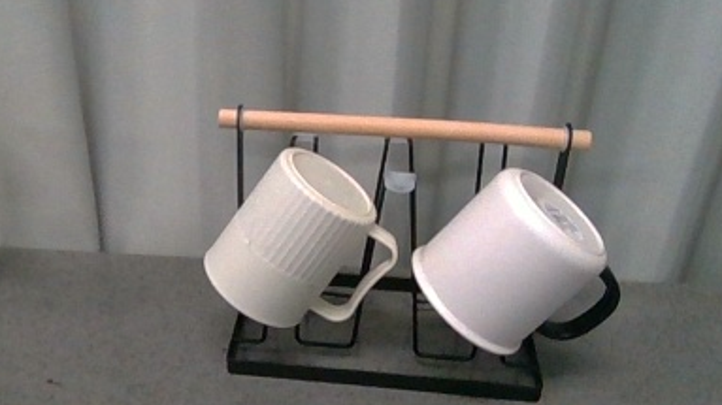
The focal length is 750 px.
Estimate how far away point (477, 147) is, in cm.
54.0
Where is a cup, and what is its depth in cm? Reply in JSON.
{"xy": [308, 219], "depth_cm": 46.1}
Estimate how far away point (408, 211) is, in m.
0.502
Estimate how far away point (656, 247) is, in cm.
65.2
